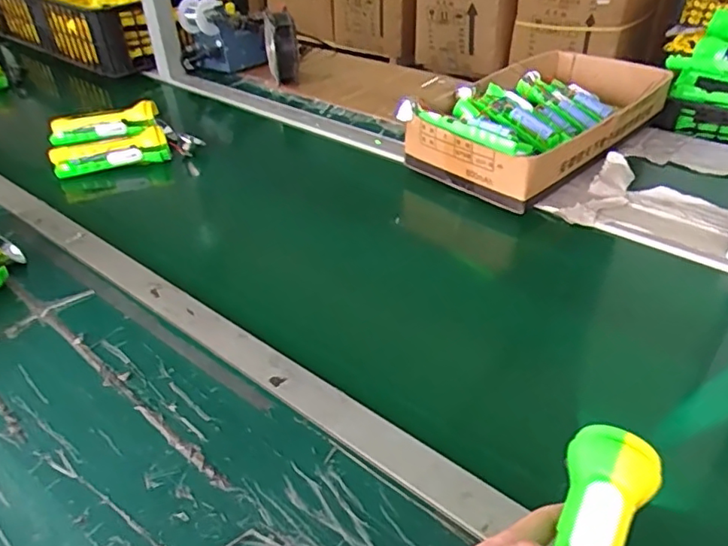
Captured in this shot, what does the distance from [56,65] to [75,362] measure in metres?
0.866

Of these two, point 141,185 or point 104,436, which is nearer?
point 104,436

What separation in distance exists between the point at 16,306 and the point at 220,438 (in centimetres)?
29.7

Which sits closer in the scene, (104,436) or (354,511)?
(354,511)

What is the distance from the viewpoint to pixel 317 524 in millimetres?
411

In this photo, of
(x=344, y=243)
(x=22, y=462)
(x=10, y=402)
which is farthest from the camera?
(x=344, y=243)

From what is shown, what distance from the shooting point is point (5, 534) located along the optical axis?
1.346ft

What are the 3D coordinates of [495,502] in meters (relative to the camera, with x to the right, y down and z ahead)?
(0.099, 0.171, 0.425)

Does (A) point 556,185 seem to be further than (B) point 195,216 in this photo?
No

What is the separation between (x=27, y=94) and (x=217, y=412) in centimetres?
94.6

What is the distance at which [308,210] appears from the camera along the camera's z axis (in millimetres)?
1076

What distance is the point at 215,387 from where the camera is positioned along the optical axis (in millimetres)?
508

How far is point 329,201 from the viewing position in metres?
1.064

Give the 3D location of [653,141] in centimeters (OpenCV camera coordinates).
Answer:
(46.6, -21.2, 91.2)

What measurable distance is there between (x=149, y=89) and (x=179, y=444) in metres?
0.846

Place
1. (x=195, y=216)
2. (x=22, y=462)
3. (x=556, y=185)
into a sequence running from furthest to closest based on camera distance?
(x=195, y=216), (x=556, y=185), (x=22, y=462)

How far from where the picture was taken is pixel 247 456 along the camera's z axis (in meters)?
0.454

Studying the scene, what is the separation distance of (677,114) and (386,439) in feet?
2.604

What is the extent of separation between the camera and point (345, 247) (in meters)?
1.084

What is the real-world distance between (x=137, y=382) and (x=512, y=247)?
1.671ft

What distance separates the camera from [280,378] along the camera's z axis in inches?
20.42

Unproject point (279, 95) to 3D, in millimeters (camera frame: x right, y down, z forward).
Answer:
(-159, -332, 1064)

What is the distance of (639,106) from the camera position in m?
0.835
